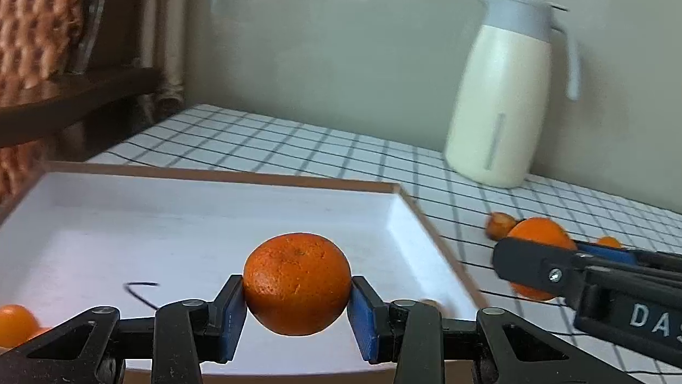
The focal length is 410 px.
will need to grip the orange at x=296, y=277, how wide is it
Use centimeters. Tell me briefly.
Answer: I'd estimate 3.6 cm.
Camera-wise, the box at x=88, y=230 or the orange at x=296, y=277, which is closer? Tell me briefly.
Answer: The nearer one is the orange.
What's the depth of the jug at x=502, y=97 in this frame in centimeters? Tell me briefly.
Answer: 47.4 cm.
